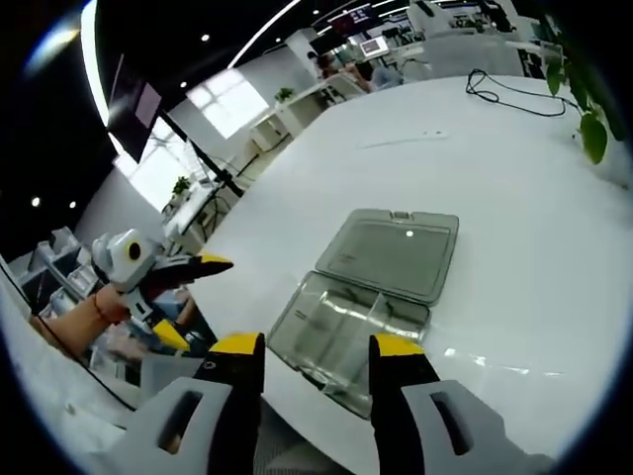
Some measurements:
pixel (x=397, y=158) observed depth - 0.396 m
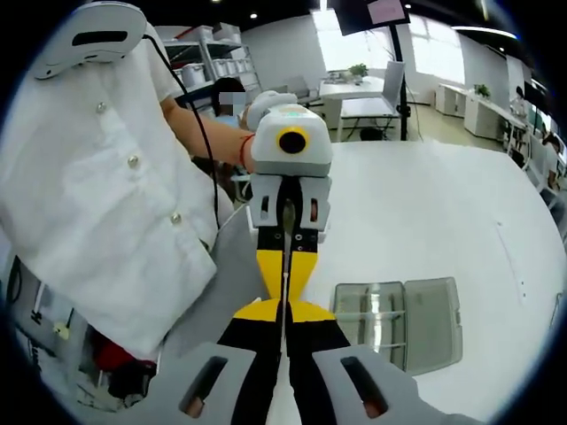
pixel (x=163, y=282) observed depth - 0.169 m
